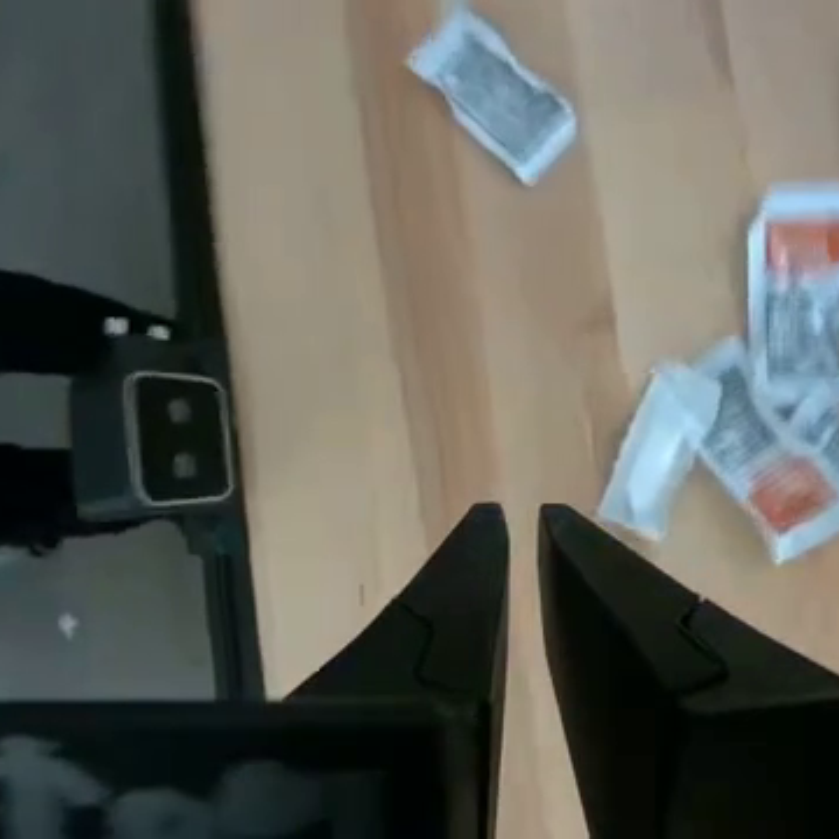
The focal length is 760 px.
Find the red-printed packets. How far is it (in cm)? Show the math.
Position in the image: (795, 385)
Edge pixels: (804, 189), (807, 420)
Apparent size = sqrt((807 - 804)^2 + (420 - 189)^2) = 231 px
Real size: about 6.8 cm
Depth = focal length * real size / apparent size = 760 * 6.8 / 231 = 22.4 cm
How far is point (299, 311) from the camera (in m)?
0.28
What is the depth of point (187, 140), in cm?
29.4
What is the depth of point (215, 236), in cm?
28.8
